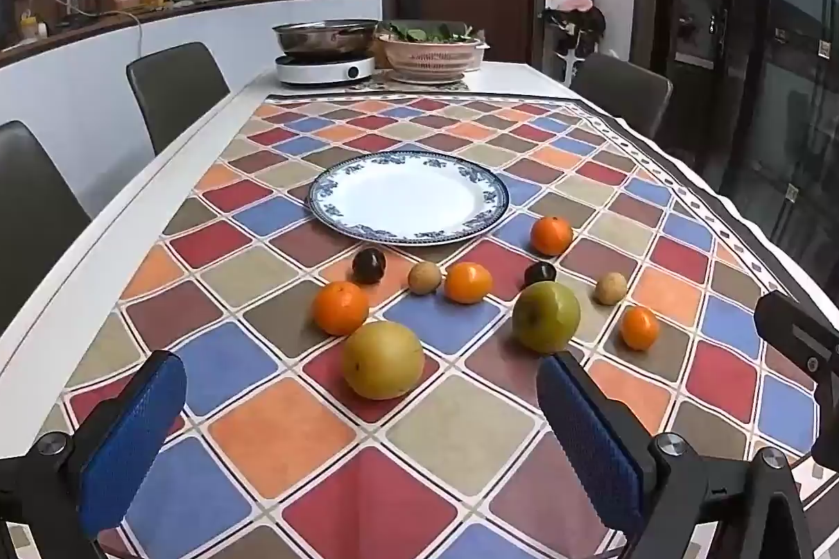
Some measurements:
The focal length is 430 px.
(1) When the large yellow pear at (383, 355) is the comparison point, does the blue-rimmed white plate at (402, 198) sit closer to the camera or farther from it?
Solution: farther
(2) Getting the large yellow pear to the green apple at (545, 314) means moving it which way on screen, right or left?
Solution: right
(3) In the wrist camera image, does the green apple need to be moved right or left to be at the blue-rimmed white plate at (402, 198)?
Solution: left
(4) Regarding the picture, is the blue-rimmed white plate at (402, 198) down or up from the large yellow pear?
Solution: up
(5) Considering only the vertical axis of the image, is the green apple down or up from the blue-rimmed white plate at (402, 198)?
Solution: down
(6) Is the gripper opening of 3 centimeters too narrow to fit around the large yellow pear? (Y/N)
Solution: Y.
(7) If the robot picked up the green apple and set it down at the blue-rimmed white plate at (402, 198), would the object move farther from the camera or closer to the camera?
Solution: farther
